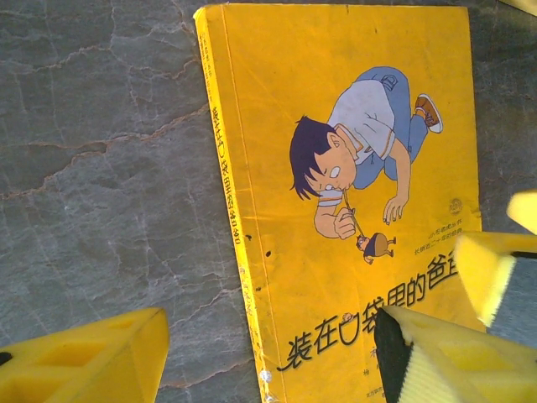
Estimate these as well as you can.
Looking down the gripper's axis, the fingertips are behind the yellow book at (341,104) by 8.9 cm.
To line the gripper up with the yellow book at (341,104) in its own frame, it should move 3.3 cm to the right and 4.6 cm up.
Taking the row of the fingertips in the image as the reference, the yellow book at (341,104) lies above it.
